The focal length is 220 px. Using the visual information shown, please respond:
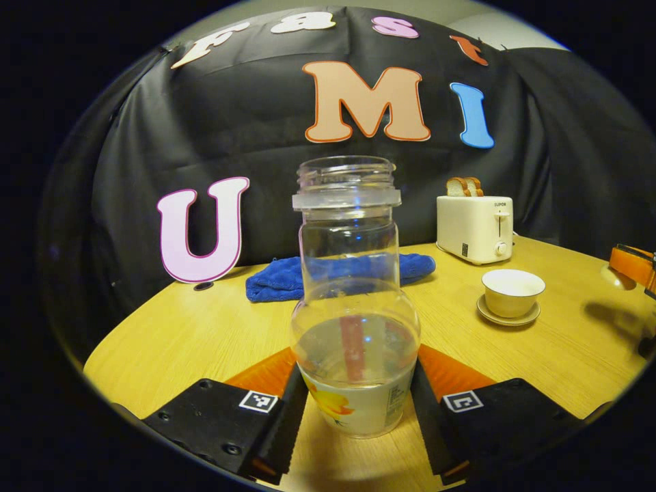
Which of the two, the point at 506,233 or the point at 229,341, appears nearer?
the point at 229,341

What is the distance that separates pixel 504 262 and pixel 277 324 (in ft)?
1.542

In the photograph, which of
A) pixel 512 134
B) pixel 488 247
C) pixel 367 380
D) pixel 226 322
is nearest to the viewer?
pixel 367 380

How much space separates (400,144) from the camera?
49.1cm

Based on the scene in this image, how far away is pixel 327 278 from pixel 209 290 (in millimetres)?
452

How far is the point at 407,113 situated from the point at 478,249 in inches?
17.25

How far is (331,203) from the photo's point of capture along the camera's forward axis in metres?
0.075

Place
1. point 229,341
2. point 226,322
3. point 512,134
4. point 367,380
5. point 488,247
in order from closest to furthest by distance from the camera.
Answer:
1. point 367,380
2. point 229,341
3. point 226,322
4. point 488,247
5. point 512,134

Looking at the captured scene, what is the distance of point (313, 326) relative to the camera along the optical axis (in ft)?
0.279

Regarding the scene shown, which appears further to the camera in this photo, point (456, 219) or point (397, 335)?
point (456, 219)

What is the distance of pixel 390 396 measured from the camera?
79 mm

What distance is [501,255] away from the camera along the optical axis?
34.5cm

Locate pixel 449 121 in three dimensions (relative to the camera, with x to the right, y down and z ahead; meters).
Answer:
(0.331, -0.415, 0.464)

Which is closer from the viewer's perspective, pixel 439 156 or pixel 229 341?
pixel 229 341

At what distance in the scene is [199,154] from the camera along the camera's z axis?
0.478m

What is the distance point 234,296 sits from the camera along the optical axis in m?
0.390

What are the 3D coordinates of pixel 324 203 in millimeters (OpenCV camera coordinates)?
(-2, -17, 76)

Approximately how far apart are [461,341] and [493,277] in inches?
4.36

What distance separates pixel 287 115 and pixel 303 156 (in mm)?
143

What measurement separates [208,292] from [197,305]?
6.7 cm

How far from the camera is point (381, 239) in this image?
3.09 inches

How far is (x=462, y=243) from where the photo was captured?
407 millimetres

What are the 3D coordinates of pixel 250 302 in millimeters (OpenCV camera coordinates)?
(-140, 111, 360)
